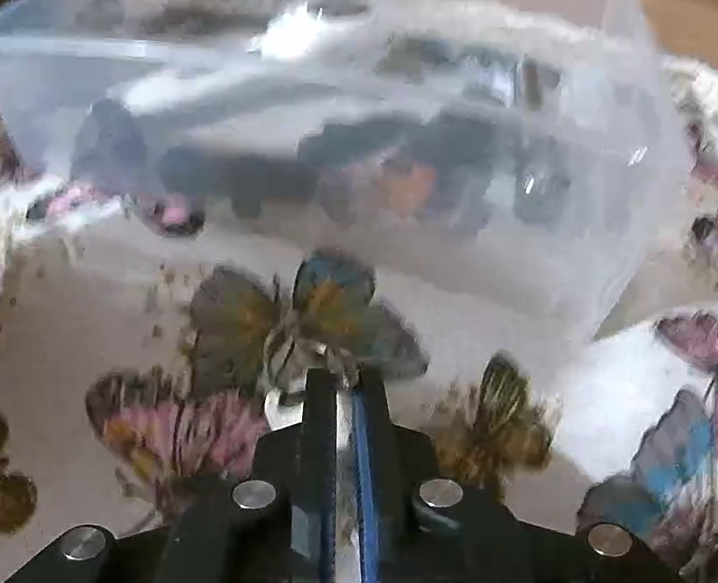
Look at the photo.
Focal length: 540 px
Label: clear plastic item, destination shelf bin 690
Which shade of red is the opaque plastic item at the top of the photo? The plastic item is not red or opaque; it is clear and see-through.
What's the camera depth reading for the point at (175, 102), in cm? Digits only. 15.2
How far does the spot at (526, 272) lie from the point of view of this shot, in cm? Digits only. 15.9
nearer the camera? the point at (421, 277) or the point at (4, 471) point at (4, 471)
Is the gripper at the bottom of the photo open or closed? Nearly closed
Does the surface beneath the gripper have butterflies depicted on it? Yes, butterflies are depicted on the surface.
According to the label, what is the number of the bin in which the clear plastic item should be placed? Bin 690
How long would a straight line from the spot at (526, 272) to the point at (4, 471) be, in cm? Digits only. 17.1
